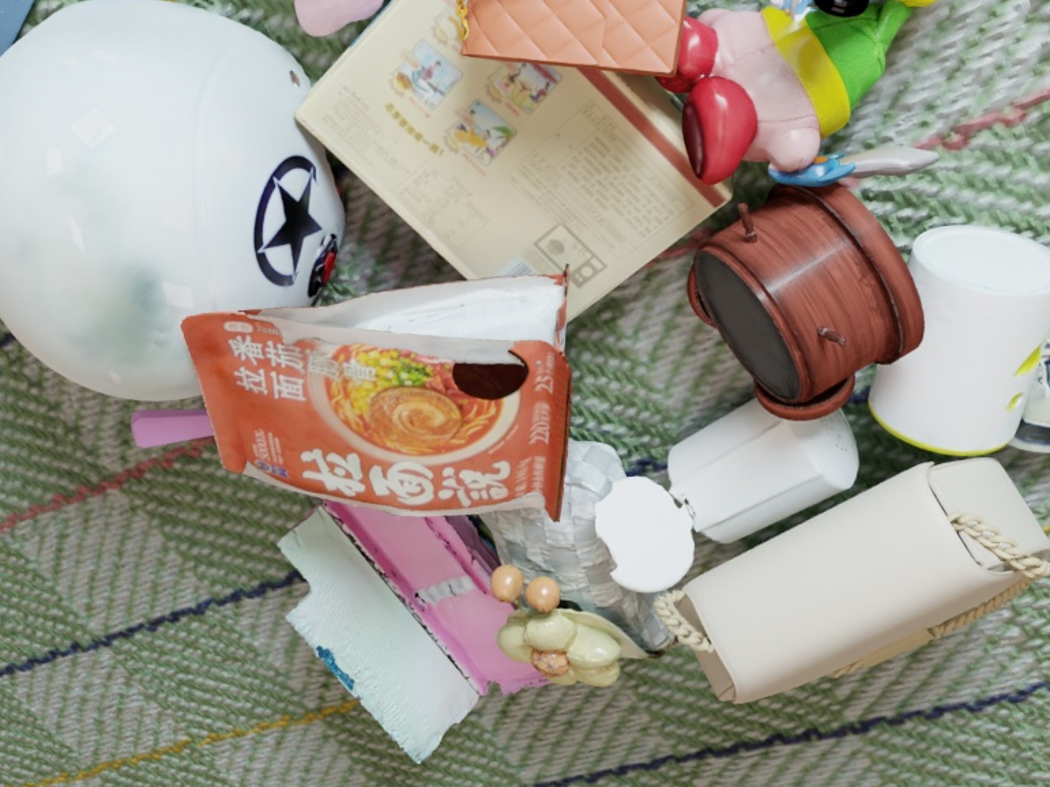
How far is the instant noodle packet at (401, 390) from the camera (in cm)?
75.3
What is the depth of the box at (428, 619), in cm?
95.6
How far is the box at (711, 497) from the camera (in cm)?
77.6
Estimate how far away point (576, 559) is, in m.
0.80
